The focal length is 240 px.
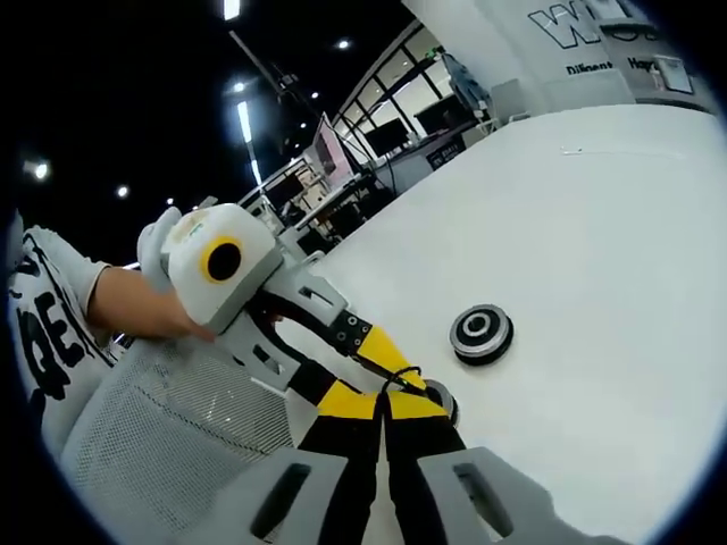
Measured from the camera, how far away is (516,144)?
18.92 inches

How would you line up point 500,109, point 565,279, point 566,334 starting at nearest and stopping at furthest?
point 566,334
point 565,279
point 500,109

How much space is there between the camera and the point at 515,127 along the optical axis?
660mm

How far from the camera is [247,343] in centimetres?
13.5

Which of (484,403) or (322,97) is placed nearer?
(484,403)

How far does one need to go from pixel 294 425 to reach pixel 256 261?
0.159 m

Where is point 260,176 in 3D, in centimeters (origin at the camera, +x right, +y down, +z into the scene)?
(-232.5, -210.1, 423.0)

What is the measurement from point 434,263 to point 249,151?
4374 millimetres

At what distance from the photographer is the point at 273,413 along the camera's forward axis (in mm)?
213

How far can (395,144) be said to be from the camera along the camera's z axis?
227.5cm

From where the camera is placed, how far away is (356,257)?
46.2 centimetres

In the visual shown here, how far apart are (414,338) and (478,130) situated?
2.343 metres

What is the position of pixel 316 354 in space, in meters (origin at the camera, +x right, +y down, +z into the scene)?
(-0.068, 0.089, 0.268)

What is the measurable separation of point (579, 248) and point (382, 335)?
0.185 metres

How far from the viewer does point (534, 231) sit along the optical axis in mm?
209

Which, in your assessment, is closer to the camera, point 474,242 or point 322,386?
point 322,386

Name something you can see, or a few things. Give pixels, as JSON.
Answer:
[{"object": "small round metal wheel", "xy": [440, 401]}]

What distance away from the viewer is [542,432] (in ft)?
0.271
